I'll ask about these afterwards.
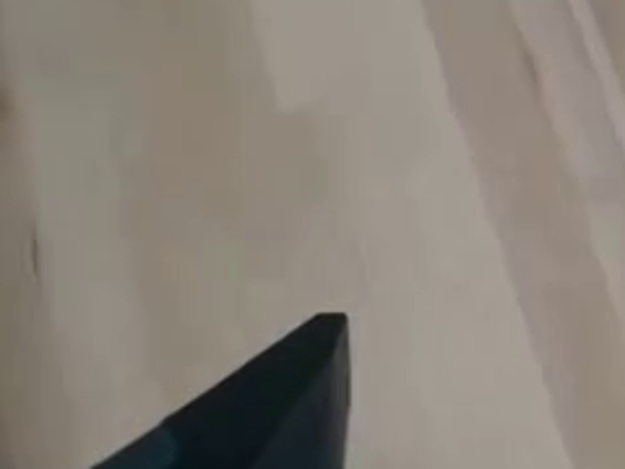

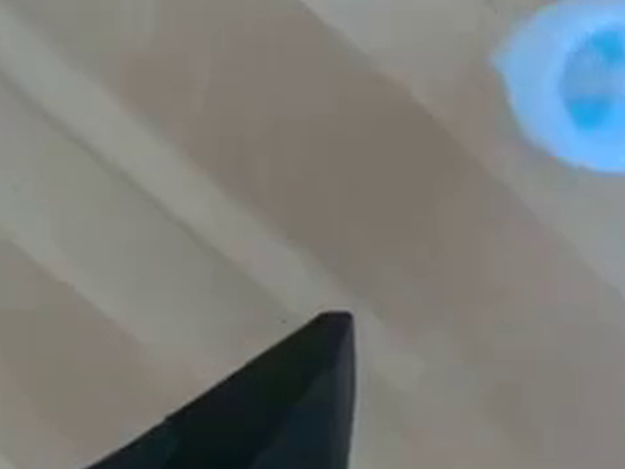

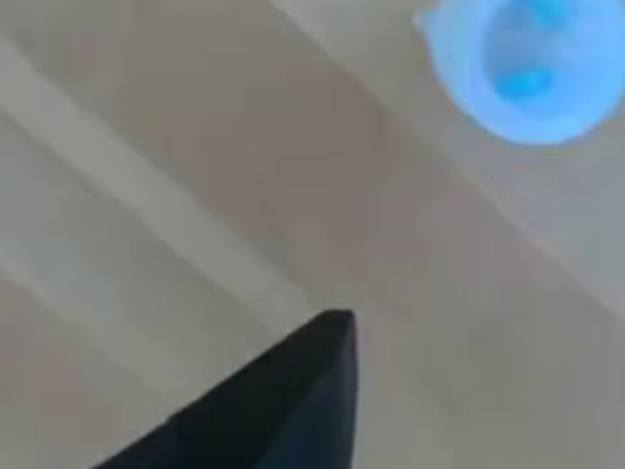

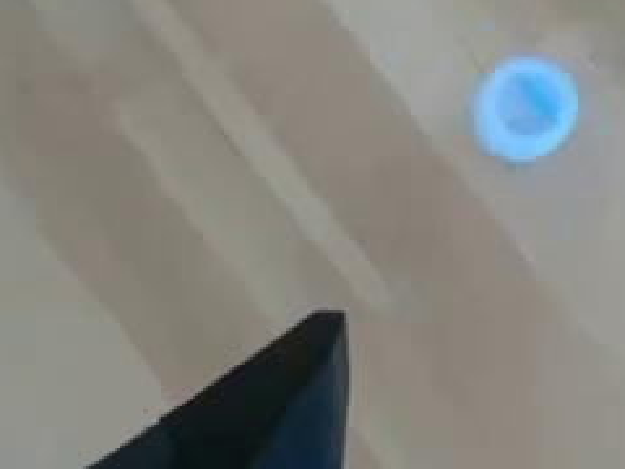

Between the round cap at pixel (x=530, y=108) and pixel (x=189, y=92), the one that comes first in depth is the round cap at pixel (x=530, y=108).
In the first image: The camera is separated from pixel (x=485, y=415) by 0.422 metres.
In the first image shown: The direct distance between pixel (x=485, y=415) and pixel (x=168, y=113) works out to 0.242 metres.
